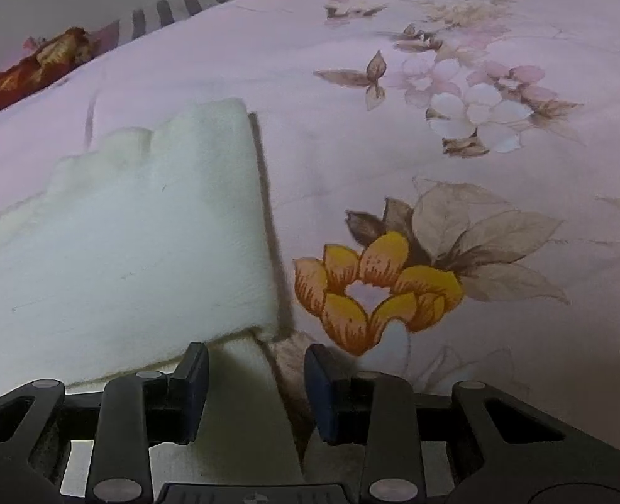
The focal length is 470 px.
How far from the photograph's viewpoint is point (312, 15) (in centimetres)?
38.4

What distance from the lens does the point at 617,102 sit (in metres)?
0.227

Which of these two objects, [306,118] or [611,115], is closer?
[611,115]

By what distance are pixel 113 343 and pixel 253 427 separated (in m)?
0.082

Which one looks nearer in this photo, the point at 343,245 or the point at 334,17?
the point at 343,245

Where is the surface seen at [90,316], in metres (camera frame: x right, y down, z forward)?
(-0.101, 0.030, 0.199)

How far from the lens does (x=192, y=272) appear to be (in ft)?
0.672

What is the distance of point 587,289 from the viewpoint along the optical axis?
0.539ft

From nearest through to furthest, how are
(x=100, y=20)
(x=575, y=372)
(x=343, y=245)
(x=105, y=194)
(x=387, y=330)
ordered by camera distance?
(x=575, y=372)
(x=387, y=330)
(x=343, y=245)
(x=105, y=194)
(x=100, y=20)

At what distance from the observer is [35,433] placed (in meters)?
0.065

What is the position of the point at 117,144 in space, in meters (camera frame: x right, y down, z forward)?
(-0.132, -0.074, 0.297)

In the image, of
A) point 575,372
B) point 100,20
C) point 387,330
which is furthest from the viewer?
point 100,20

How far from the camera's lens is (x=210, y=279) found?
0.658ft

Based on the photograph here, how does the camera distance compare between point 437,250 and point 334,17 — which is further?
point 334,17

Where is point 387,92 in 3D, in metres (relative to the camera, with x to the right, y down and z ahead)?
(0.051, -0.101, 0.285)

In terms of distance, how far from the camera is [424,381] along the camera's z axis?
0.158 m

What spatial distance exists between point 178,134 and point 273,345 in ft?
0.557

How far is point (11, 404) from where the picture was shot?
2.94 inches

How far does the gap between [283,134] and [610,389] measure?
0.730ft

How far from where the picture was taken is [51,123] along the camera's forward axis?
1.199 ft

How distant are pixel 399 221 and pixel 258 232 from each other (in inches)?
2.57

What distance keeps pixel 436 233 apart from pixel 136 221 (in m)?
0.153

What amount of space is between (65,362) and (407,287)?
0.500 ft
